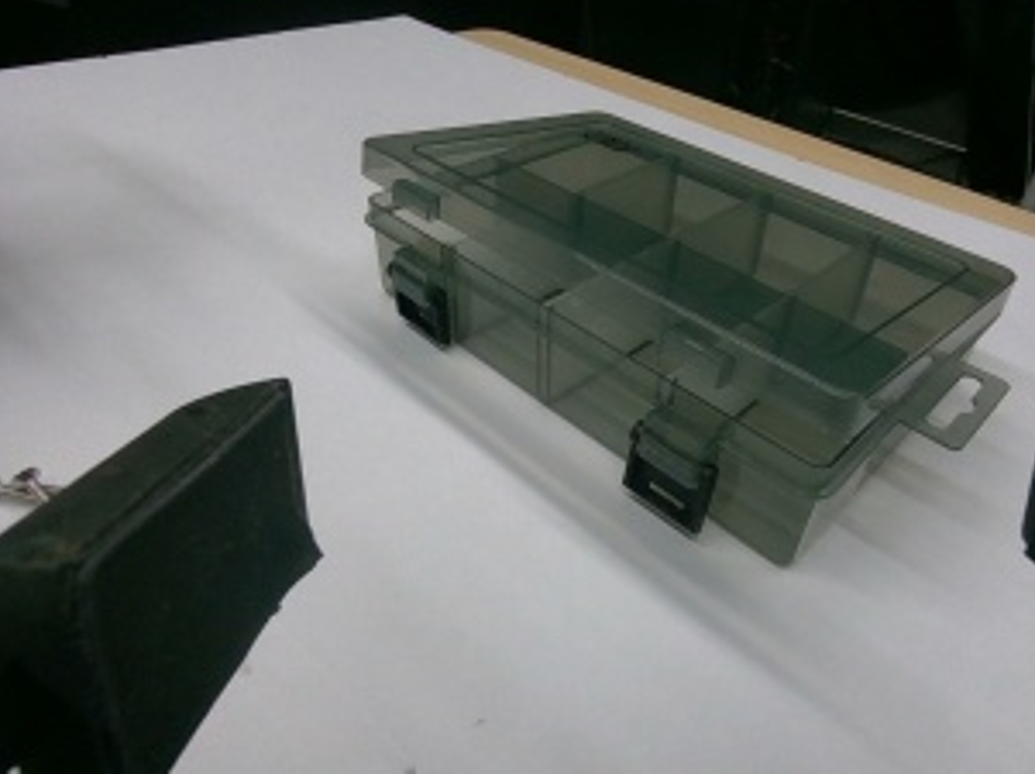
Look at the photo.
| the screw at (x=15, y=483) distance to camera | 20.9 centimeters. |
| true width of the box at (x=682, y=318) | 20.8 centimeters. |
